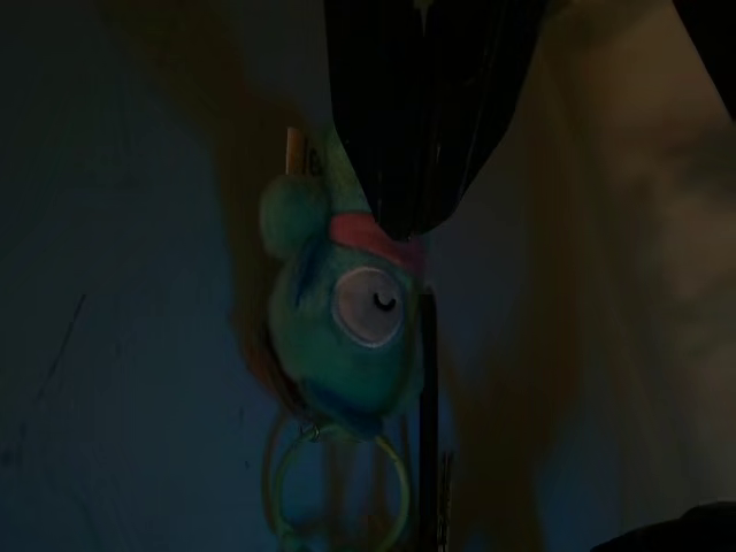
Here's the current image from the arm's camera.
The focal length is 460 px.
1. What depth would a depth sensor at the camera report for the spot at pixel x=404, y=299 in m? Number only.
0.153
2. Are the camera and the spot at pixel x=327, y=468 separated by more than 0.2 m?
nope
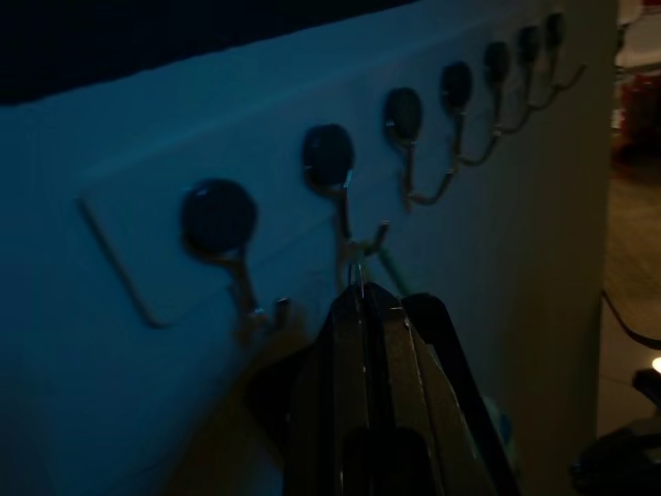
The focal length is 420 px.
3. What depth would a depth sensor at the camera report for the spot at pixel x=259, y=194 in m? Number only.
0.131
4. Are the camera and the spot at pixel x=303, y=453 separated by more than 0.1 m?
nope
